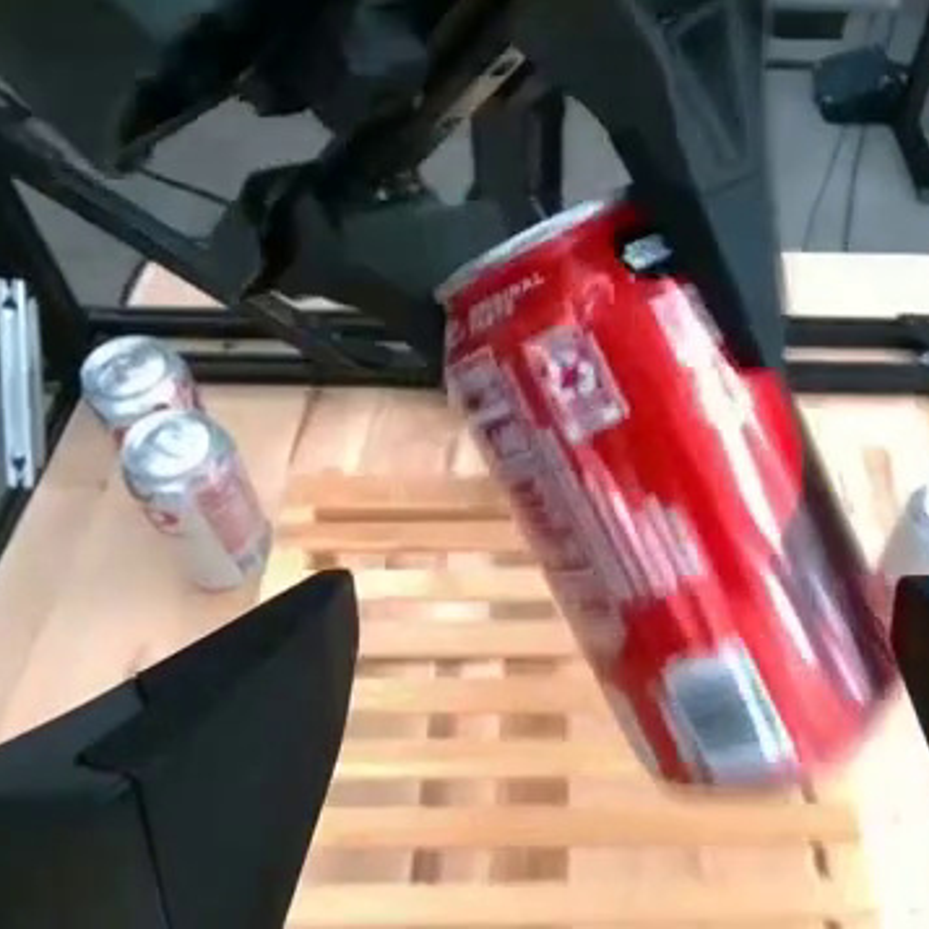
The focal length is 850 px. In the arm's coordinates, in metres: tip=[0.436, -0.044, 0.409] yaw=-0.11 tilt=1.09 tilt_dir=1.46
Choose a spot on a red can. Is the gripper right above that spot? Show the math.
Red can: at (641, 443)
Spot straight below the gripper: below the image
Offset right in the image ≈ 0.004 m
Offset up in the image ≈ 0.050 m
Image right, in the arm's axes = (cos(yaw), sin(yaw)) = (cos(-0.11), sin(-0.11)) = (0.994, -0.110)
Image up, in the arm's axes = (-sin(yaw), cos(yaw)) = (0.110, 0.994)
Move = offset right × image right + offset up × image up = 0.004 × (0.994, -0.110) + 0.050 × (0.110, 0.994) = (0.009, 0.049) m
Goal = tip + move = (0.436, -0.044) + (0.009, 0.049) = (0.445, 0.005) m
Length of the move = √(0.009² + 0.049²) = 0.050 m
Lined up (within 0.02 m)? 0.050 ≥ 0.02, so no
